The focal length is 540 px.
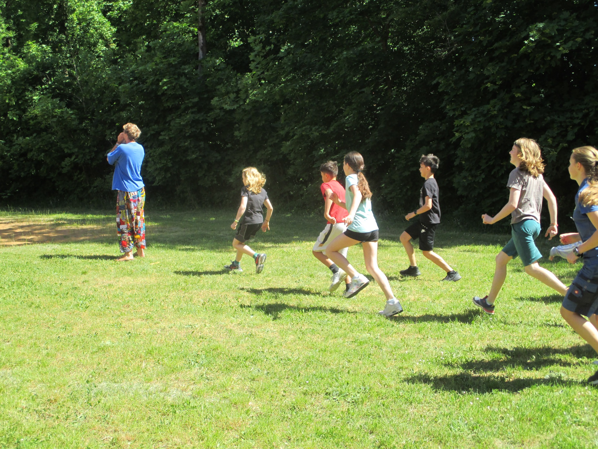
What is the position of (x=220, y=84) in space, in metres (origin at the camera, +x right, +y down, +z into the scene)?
(-3.05, -5.43, 20.81)

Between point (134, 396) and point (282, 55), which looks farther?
point (282, 55)

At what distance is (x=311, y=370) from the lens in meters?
4.45

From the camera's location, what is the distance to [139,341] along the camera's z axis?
5.16 metres

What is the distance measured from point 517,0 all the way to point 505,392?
11.4m

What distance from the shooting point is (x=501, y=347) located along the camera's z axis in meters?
4.97

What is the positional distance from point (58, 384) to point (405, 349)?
2.94 m

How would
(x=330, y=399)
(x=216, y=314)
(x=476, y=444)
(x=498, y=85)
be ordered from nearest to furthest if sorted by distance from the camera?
(x=476, y=444) < (x=330, y=399) < (x=216, y=314) < (x=498, y=85)

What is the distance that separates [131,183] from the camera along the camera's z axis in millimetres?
9242

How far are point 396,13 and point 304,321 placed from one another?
11.5 meters

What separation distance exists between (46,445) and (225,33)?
21835 mm

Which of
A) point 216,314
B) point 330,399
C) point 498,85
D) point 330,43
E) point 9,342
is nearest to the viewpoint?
point 330,399

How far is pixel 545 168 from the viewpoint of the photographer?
12719 mm

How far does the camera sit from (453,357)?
473 centimetres

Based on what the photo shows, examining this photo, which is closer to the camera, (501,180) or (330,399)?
(330,399)

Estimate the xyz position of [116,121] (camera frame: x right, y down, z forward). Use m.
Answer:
(-7.48, -4.19, 21.97)

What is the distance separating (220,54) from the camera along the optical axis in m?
21.7

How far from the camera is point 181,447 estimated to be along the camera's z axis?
328 centimetres

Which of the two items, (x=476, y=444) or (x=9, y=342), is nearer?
(x=476, y=444)

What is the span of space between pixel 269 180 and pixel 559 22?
11275 mm

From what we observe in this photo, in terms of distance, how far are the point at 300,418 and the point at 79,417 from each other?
1496 mm

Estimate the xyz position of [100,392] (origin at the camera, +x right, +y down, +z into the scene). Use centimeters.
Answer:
(-148, 126, 402)

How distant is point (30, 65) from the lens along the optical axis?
23.4 meters
